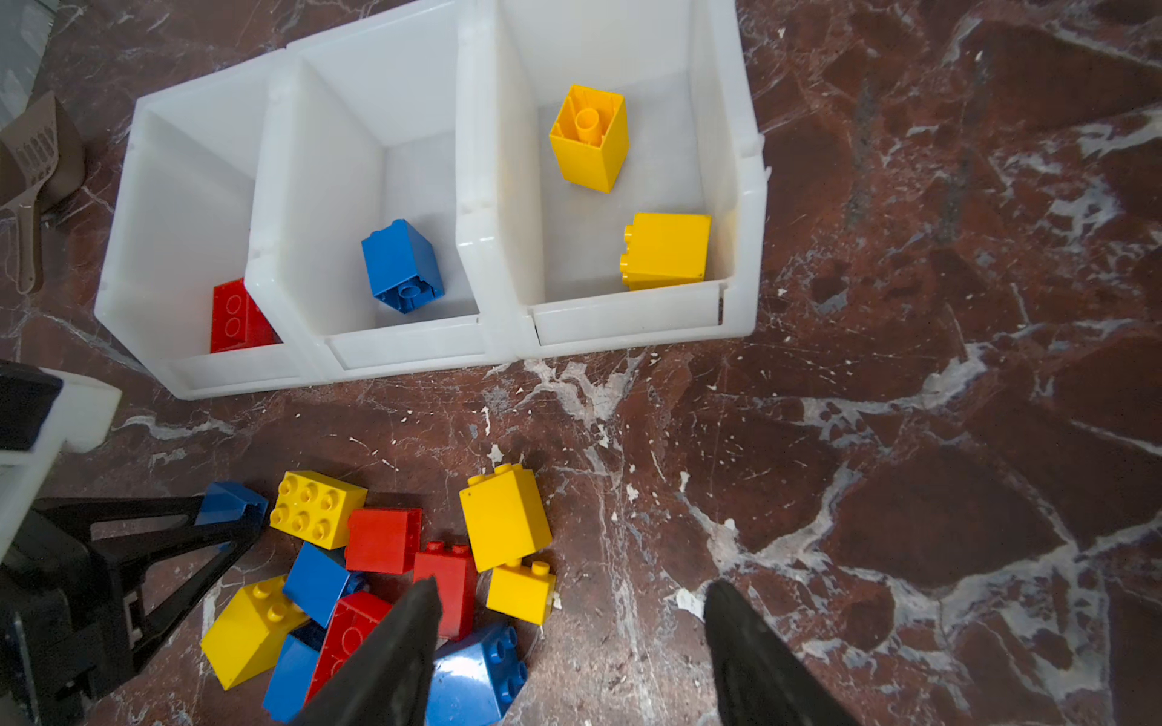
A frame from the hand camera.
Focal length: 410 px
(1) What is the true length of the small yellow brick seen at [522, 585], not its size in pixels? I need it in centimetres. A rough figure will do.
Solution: about 3 centimetres
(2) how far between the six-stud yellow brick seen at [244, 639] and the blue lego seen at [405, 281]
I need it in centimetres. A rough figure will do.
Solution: about 21 centimetres
